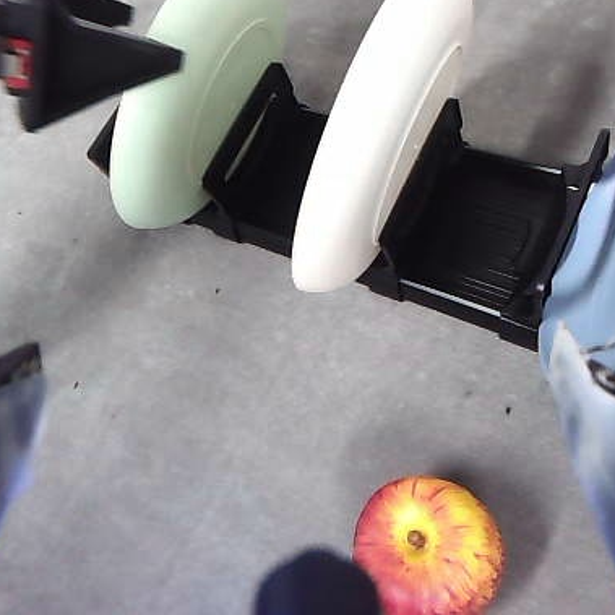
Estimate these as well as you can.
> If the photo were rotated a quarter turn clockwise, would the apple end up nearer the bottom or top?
bottom
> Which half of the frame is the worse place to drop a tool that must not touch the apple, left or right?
right
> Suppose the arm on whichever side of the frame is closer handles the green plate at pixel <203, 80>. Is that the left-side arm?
yes
